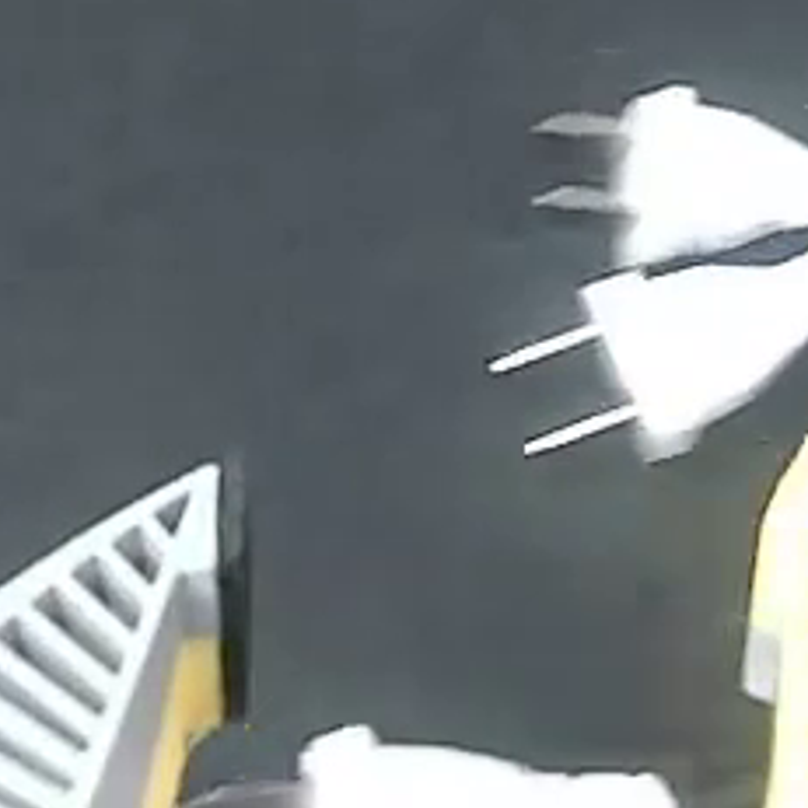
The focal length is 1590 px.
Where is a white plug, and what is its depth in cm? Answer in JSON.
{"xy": [701, 337], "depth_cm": 20.7}
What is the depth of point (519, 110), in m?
0.23
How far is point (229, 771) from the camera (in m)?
0.19
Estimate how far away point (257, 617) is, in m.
0.20
